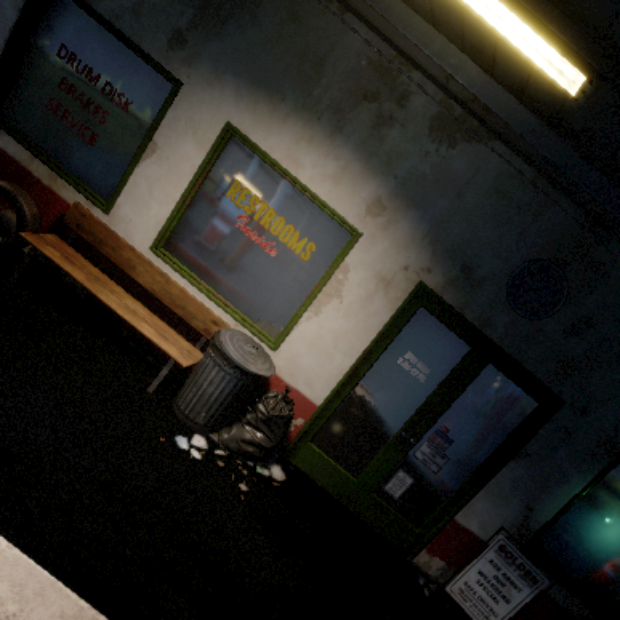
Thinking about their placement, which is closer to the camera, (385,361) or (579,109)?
(579,109)

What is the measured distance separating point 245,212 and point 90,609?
3.93m

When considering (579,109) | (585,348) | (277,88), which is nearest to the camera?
(579,109)

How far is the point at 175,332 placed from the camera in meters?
5.82

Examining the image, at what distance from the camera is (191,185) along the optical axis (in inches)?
227

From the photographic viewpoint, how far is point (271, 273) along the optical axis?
18.7 ft

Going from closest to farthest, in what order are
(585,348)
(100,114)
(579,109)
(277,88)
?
(579,109)
(585,348)
(277,88)
(100,114)

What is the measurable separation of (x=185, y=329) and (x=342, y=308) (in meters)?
1.81

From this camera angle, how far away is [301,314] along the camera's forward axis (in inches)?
219

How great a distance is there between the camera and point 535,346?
4900 mm

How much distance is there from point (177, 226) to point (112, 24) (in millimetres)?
1940

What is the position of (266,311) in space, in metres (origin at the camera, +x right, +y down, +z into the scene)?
(-0.44, 0.06, 5.76)

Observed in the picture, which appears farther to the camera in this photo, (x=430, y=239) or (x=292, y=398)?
(x=292, y=398)

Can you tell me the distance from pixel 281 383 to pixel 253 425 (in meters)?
0.60

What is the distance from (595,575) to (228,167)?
591 cm

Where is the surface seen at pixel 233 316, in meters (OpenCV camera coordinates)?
(-0.79, 0.11, 5.79)

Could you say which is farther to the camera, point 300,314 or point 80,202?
point 80,202

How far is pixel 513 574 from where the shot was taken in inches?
187

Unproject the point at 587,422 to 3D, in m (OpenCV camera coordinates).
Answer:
(2.84, 1.14, 4.80)

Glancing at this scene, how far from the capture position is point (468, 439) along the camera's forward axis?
527cm

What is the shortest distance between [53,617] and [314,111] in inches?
182

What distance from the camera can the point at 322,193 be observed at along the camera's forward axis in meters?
5.41

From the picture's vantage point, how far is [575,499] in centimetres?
486
